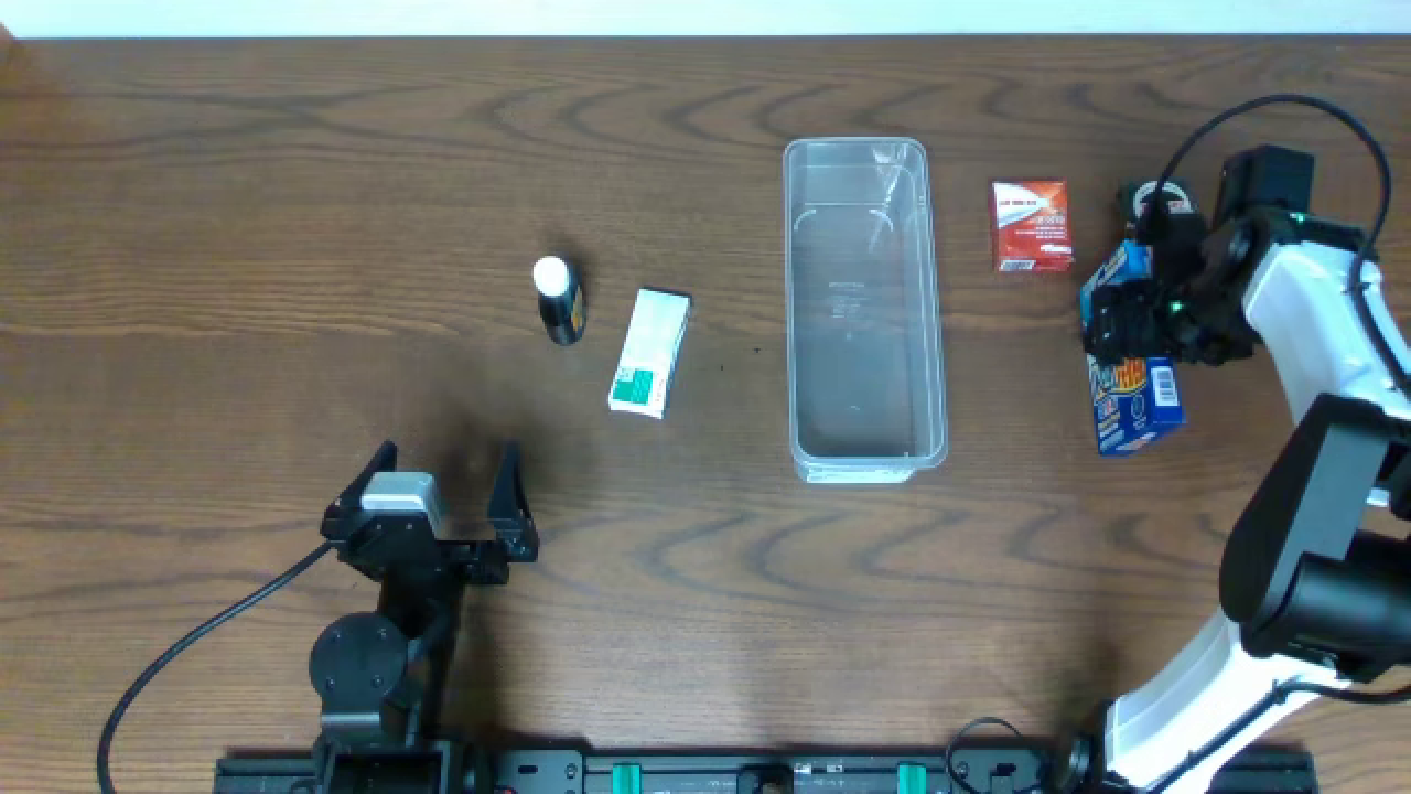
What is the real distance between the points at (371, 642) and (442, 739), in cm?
9.6
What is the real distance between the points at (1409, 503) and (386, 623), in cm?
56.2
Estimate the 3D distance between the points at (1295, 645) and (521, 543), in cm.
47.9
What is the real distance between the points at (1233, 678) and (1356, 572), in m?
0.10
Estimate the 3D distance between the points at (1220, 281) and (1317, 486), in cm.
25.1
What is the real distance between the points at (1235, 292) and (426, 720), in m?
0.60
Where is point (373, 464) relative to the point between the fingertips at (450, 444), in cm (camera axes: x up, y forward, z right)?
-1.3, -2.3, -5.1
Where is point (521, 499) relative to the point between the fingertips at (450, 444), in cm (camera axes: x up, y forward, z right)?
-4.1, -1.1, 5.5
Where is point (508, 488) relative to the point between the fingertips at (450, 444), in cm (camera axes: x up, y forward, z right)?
-2.9, -4.5, 5.2
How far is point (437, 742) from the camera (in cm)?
64.9
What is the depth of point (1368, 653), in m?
0.50
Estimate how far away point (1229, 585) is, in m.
0.53
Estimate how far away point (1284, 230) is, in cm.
63.0
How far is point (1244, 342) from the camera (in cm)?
81.7
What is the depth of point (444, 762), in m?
0.64
